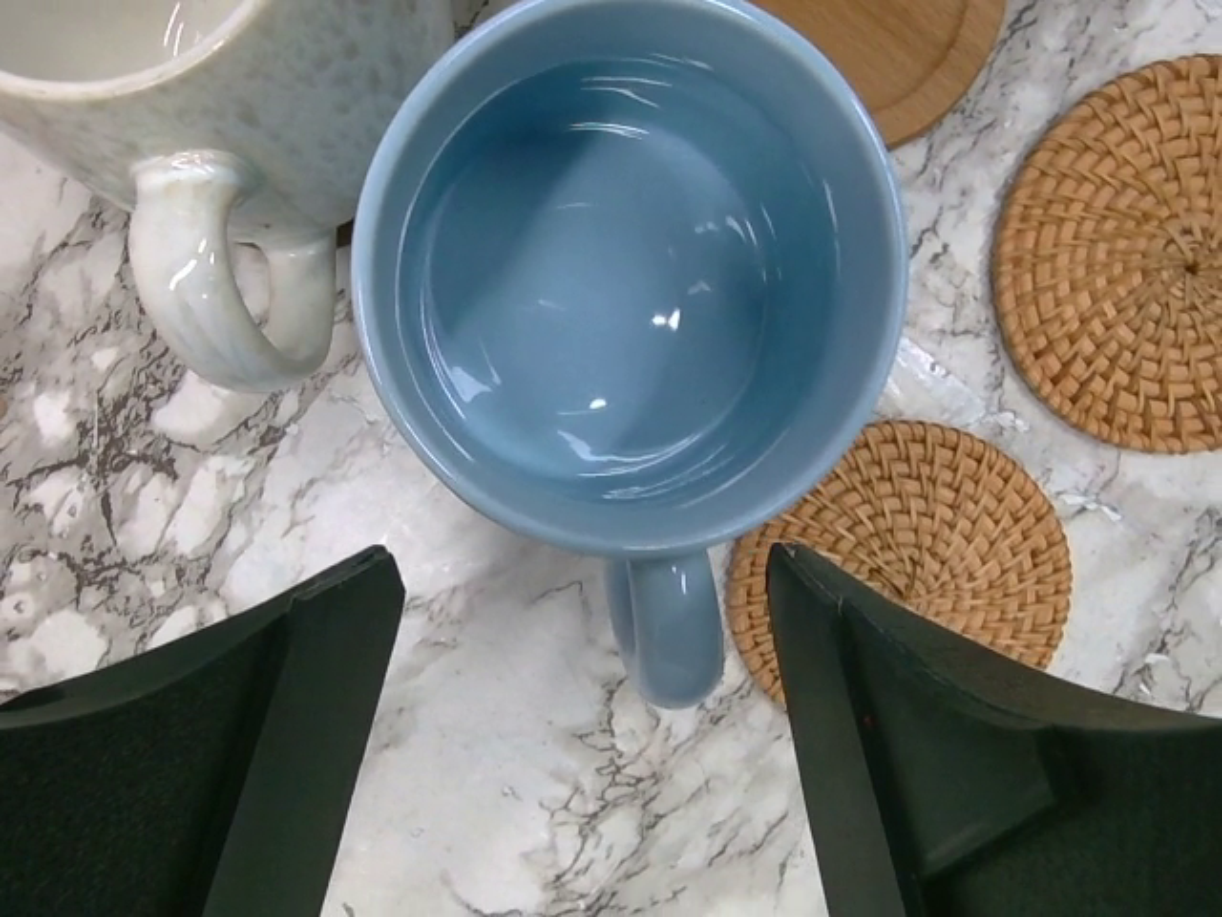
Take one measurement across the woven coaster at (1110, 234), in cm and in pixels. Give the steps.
Physical size: about 9.5 cm
Edge pixels: (1107, 85), (1107, 440)
Apparent size = 440 - 85 = 355 px
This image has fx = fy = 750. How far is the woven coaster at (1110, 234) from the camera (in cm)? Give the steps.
Depth = focal length * physical size / apparent size = 750 * 9.5 / 355 = 20.1 cm
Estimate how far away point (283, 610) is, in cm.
10.5
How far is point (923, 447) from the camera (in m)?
0.209
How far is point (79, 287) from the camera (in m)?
0.209
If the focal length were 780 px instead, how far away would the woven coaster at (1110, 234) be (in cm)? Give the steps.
Depth = focal length * physical size / apparent size = 780 * 9.5 / 355 = 20.9 cm
